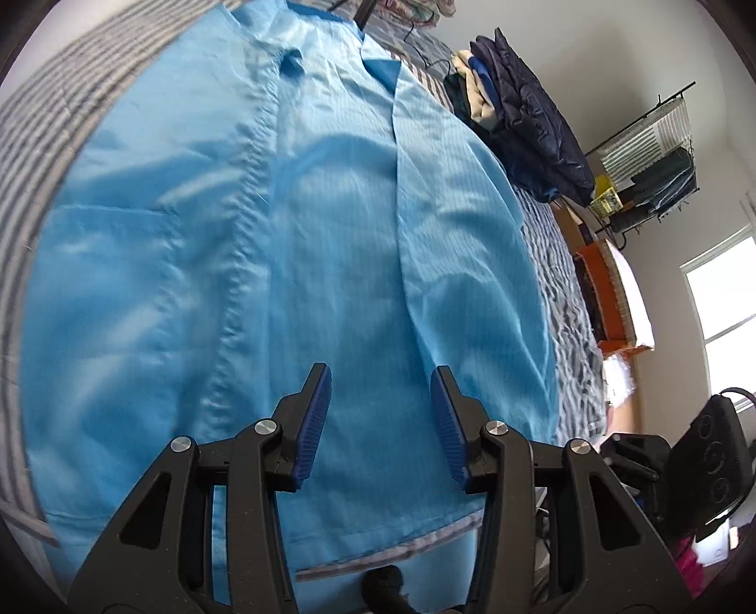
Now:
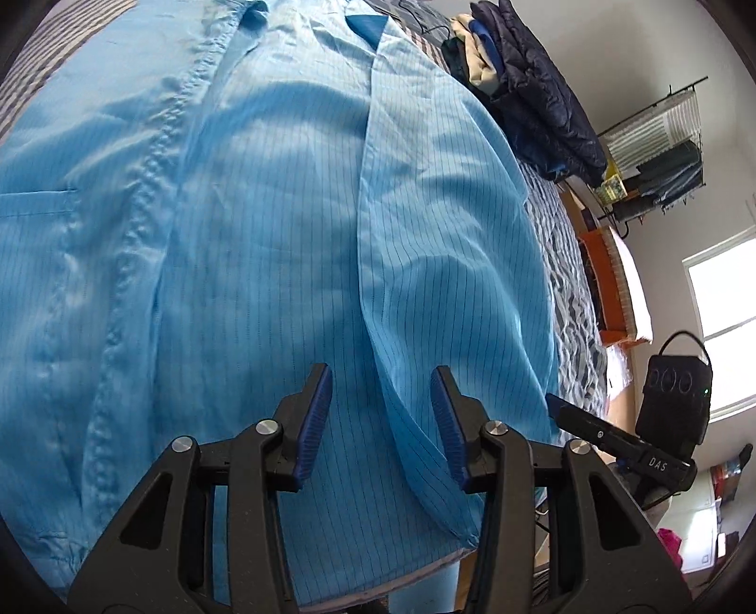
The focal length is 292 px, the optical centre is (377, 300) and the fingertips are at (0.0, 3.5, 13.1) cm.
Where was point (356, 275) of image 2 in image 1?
[402, 287]
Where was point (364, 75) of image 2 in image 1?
[386, 121]
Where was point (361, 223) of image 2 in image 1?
[402, 250]
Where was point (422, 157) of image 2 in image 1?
[439, 194]
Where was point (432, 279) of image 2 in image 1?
[454, 290]
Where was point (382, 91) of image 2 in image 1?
[403, 137]
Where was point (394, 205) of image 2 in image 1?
[422, 235]
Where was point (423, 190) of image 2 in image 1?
[441, 222]
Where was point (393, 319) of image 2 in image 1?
[429, 319]
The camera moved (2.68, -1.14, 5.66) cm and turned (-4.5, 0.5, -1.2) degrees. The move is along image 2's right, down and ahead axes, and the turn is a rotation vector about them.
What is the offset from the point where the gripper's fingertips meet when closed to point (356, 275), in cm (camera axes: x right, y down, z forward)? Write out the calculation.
Match in image 1: (402, 287)
Lens distortion: small
Corrected for the turn = (402, 287) rotated by (4.5, -0.5, 1.2) degrees = (400, 264)
Parallax in x = 400 - 356 = 44 px
Pixels from centre = 400 - 377 = 23 px
Depth = (focal length * move right - pixels from centre * move ahead) / parallax = (292 * 2.68 - 23 * 5.66) / 44 = (782.56 - 130.18) / 44 = 652.38 / 44 = 14.8 cm
Right of the camera = (x - centre x) * depth / focal length = (356 - 377) * 14.8 / 292 = -1.1 cm
Down from the camera = (y - centre y) * depth / focal length = (275 - 300) * 14.8 / 292 = -1.3 cm
From the fingertips = (right, down, depth) - fingertips = (-1.1, -1.3, 14.8) - (0.0, 3.5, 13.1) = (-1.1, -4.8, 1.7) cm
Between the fingers? no
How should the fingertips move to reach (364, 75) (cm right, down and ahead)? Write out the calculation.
Match in image 1: (386, 121)
Lens distortion: too large to triangulate
Depth: about 21.5 cm
Right of the camera: about -1.2 cm
Down from the camera: about -21.3 cm
From the fingertips = (right, down, depth) - fingertips = (-1.2, -21.3, 21.5) - (0.0, 3.5, 13.1) = (-1.2, -24.8, 8.4) cm
Between the fingers? no
